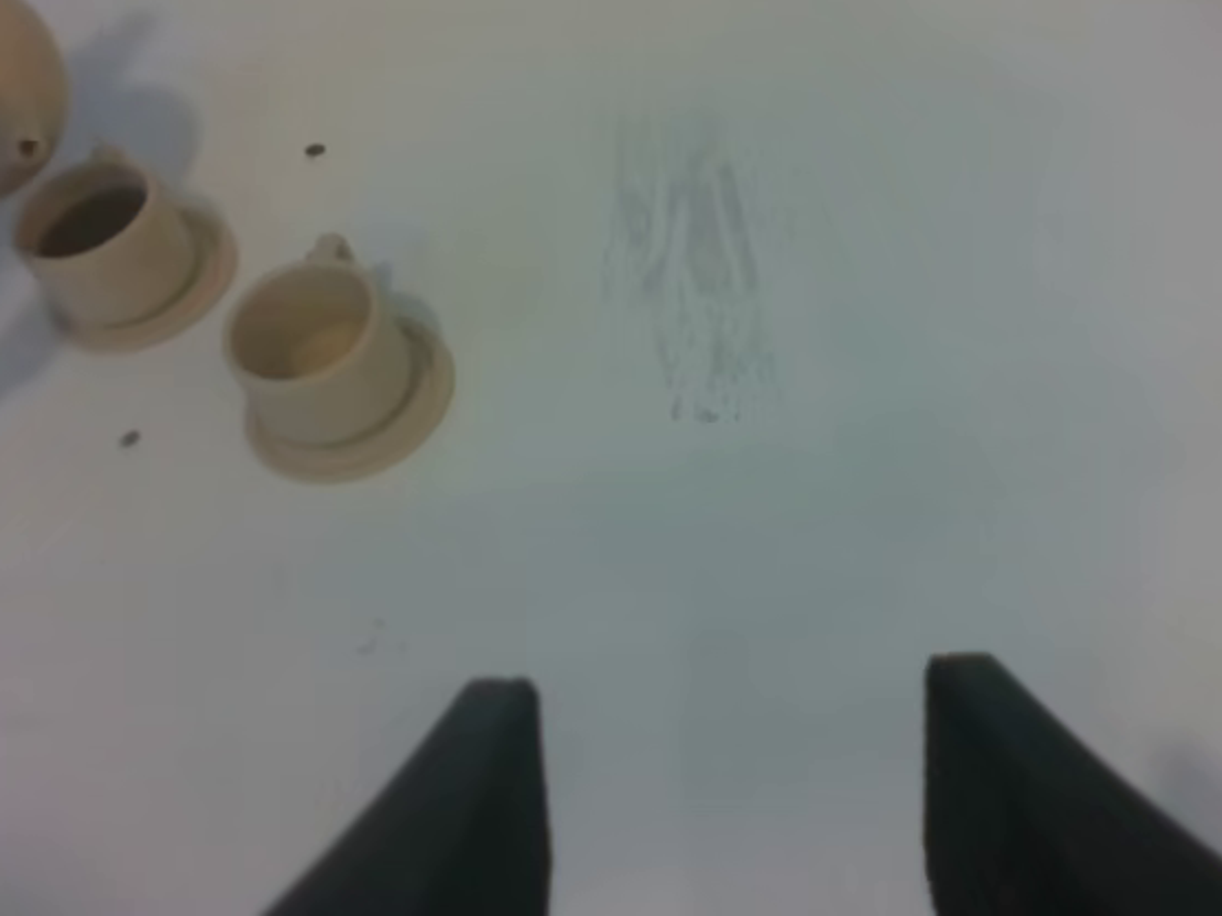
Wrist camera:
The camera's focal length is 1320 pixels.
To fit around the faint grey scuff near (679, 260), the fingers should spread 6 cm.
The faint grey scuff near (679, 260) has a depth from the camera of 52 cm.
